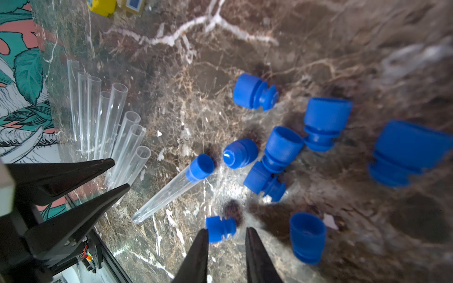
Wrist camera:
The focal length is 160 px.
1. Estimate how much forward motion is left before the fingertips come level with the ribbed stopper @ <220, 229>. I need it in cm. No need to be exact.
Around 1 cm
